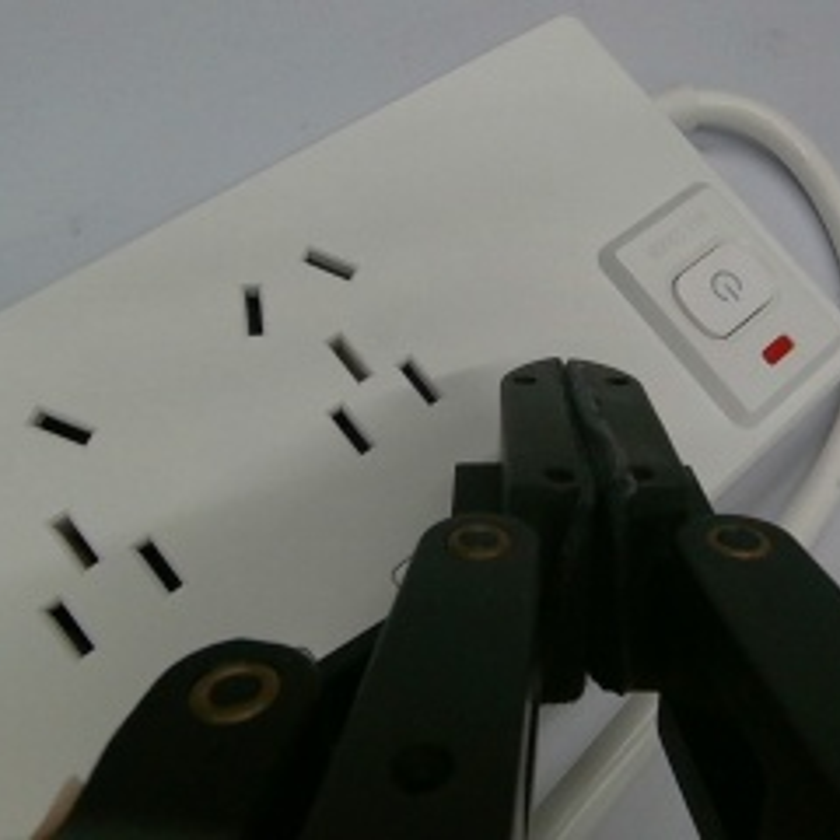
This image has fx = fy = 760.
Hit the power strip sideways toward the farthest side edge of the frame. Which way is that, left or right?
right

If the image is read out row by row starting from the top, is the power strip reached after the white power button at pixel (726,288)?
yes

If you stood in front of the camera, facing it, which way, left or right, would you turn your head to look straight at the white power button at pixel (726,288)?
left

If this photo were mirrored top-to-bottom, would the white power button at pixel (726,288) appear on the left or right of the power strip?
right

Which is safer from a crop that removes the top part of the photo, the power strip or the white power button at pixel (726,288)?
the power strip

